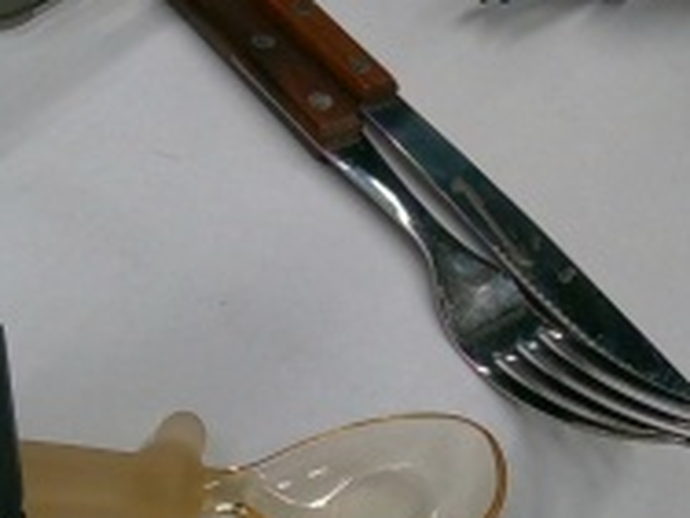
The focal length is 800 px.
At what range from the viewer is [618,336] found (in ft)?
0.564

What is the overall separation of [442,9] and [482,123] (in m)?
0.053

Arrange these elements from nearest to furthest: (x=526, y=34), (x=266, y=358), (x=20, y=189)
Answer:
(x=266, y=358) → (x=20, y=189) → (x=526, y=34)

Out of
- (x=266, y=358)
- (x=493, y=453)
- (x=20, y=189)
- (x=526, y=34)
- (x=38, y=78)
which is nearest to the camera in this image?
(x=493, y=453)

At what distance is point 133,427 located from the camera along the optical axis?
0.480 ft

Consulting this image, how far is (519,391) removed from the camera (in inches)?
6.33

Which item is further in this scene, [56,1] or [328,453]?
[56,1]

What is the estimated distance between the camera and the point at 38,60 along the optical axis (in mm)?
210

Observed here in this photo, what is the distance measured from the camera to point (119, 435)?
0.476 ft

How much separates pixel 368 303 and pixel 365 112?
0.179ft

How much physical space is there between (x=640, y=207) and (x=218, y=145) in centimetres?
10.8

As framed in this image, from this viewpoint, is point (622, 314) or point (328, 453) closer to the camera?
point (328, 453)

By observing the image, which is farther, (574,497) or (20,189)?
(20,189)

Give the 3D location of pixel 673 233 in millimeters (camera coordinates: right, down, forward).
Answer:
(82, -6, 201)

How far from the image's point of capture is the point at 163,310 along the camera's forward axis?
6.47 inches

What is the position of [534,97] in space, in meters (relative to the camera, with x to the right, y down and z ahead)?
(0.054, -0.046, 0.230)

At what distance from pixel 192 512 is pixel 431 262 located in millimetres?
78

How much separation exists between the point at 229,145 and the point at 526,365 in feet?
0.295

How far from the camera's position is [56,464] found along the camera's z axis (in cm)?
12.7

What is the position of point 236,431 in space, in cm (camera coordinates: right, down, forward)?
(-2.1, 3.3, 14.9)

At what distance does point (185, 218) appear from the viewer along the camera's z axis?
182 mm

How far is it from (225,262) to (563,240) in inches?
3.21

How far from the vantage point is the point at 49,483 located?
125mm
